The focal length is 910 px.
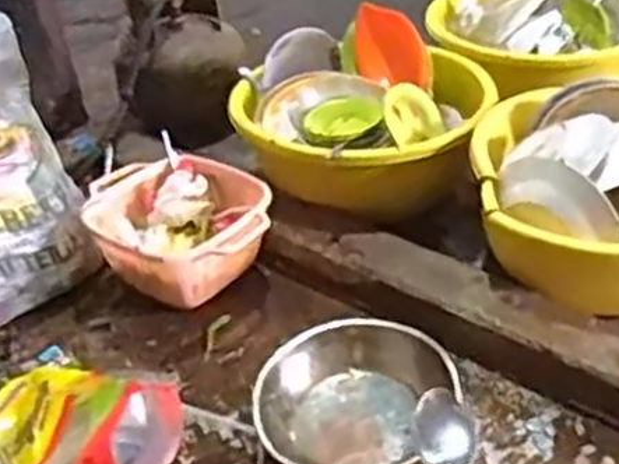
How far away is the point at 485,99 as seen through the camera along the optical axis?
146.6 cm

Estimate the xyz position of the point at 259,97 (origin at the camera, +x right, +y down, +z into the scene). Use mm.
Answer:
(-82, -221, 1492)

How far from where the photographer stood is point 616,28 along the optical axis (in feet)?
5.605

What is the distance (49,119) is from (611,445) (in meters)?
1.090

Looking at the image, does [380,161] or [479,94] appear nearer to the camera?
[380,161]

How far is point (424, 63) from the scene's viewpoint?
147.0cm

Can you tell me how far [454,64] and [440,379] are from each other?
23.26 inches

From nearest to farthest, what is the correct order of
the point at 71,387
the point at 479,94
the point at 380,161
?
the point at 71,387
the point at 380,161
the point at 479,94

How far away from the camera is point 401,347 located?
112.9 cm

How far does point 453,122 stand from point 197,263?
0.456 meters

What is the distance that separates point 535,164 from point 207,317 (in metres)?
0.500

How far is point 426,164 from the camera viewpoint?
1.376 meters

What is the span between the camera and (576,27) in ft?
5.712

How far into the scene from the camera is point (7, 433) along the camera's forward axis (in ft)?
3.847

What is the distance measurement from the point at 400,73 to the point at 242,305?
472mm

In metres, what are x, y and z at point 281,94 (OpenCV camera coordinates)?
(-0.044, -0.222, 1.463)

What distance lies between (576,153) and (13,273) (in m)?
0.788

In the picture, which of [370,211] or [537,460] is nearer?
[537,460]

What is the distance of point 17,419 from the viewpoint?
3.868 ft

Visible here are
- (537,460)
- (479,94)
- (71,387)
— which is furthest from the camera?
(479,94)

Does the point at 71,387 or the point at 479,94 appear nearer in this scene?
the point at 71,387

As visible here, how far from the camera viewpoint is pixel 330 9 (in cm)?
202.3

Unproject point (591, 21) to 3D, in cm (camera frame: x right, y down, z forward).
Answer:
(55.4, -41.3, 173.4)
